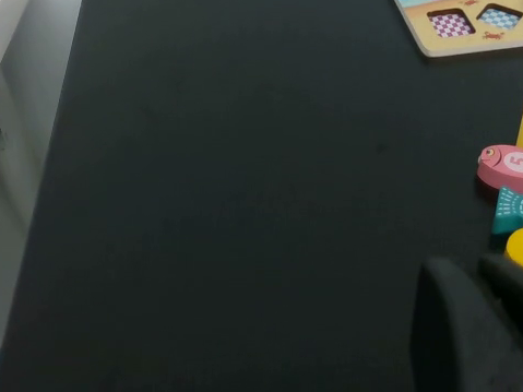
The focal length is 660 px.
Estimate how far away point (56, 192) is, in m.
0.398
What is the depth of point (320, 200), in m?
0.372
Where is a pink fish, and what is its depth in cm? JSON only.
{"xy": [519, 168], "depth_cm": 35.9}
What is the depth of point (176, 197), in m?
0.386
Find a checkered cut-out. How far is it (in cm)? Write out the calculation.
Pixel: (450, 25)
Edges: (433, 26), (469, 23)
Size in pixels = √((469 − 433)² + (26 − 23)²) = 36 px
Real size ≈ 2.6 cm
Depth = focal length × real size ÷ size in pixels = 660 × 2.6 ÷ 36 = 47.7 cm
